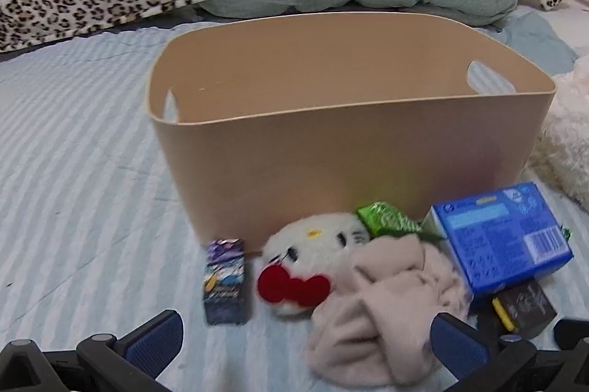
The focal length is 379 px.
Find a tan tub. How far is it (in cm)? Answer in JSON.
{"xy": [349, 148], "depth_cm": 20.4}
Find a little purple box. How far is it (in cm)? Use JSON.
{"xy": [228, 281], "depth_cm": 21.8}
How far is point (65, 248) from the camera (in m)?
0.255
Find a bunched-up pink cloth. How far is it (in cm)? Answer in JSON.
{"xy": [384, 319], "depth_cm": 16.0}
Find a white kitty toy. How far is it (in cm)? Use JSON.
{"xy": [313, 256], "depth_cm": 21.0}
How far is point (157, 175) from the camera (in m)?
0.318
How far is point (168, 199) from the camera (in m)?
0.298
